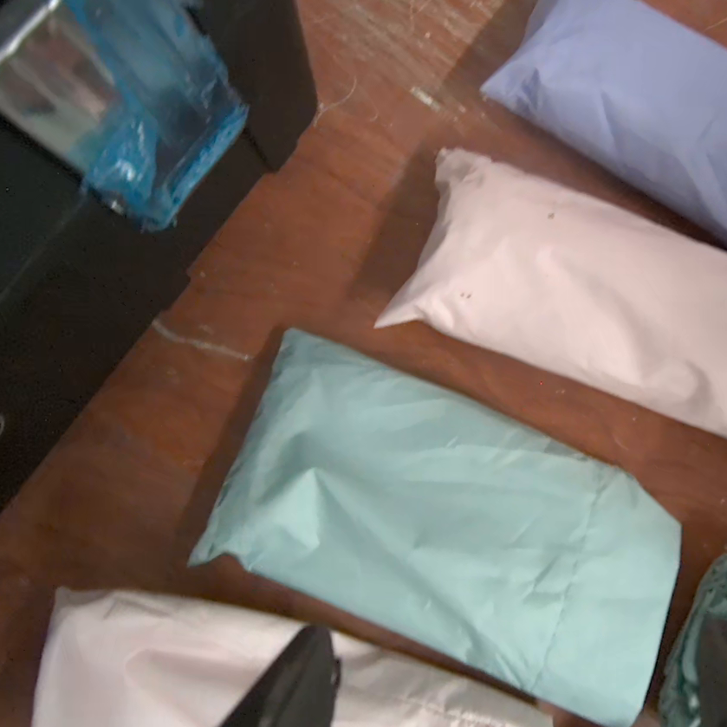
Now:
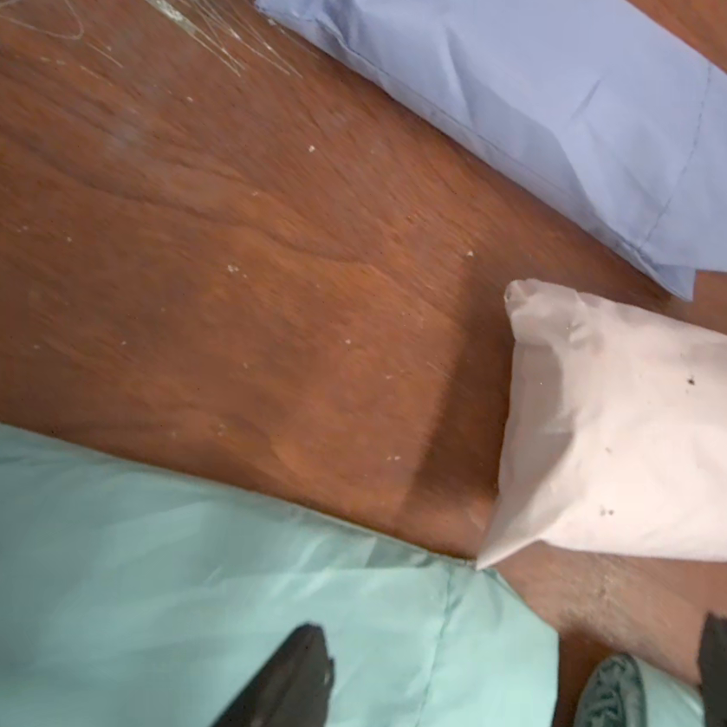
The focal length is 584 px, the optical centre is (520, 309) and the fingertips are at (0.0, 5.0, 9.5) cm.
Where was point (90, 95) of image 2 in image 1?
[381, 154]
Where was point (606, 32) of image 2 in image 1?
[720, 82]
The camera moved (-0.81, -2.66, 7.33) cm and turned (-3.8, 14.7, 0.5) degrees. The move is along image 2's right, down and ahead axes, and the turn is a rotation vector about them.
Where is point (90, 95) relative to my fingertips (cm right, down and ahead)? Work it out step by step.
Match in image 1: (381, 154)
Lens distortion: small
Corrected for the turn = (381, 154) rotated by (3.8, -14.7, -0.5) degrees = (201, 95)
Disparity in x = 201 − 90 = 111 px
Pixels from centre = 201 − 520 = -319 px
Depth = (focal length × move right − pixels from centre × move ahead) / disparity = (584 × (-0.81) − (-319) × 7.33) / 111 = (-473.04 − (-2338.27)) / 111 = 1865.23 / 111 = 16.8 cm
Right of the camera ≈ -12.4 cm
Down from the camera ≈ -5.8 cm
Offset = (right, down, depth) − fingertips = (-12.4, -5.8, 16.8) − (0.0, 5.0, 9.5) = (-12.4, -10.8, 7.3) cm
Between the fingers? no
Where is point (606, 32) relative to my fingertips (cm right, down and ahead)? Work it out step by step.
Match in image 1: (720, 82)
Lens distortion: small
Corrected for the turn = (720, 82) rotated by (3.8, -14.7, -0.5) degrees = (564, 48)
Disparity in x = 564 − 606 = -42 px
Pixels from centre = 564 − 520 = 44 px
Depth = (focal length × move right − pixels from centre × move ahead) / disparity = (584 × (-0.81) − 44 × 7.33) / (-42) = (-473.04 − 322.52) / (-42) = -795.56 / (-42) = 18.9 cm
Right of the camera ≈ 2.8 cm
Down from the camera ≈ -8.5 cm
Offset = (right, down, depth) − fingertips = (2.8, -8.5, 18.9) − (0.0, 5.0, 9.5) = (2.8, -13.5, 9.4) cm
Between the fingers? no
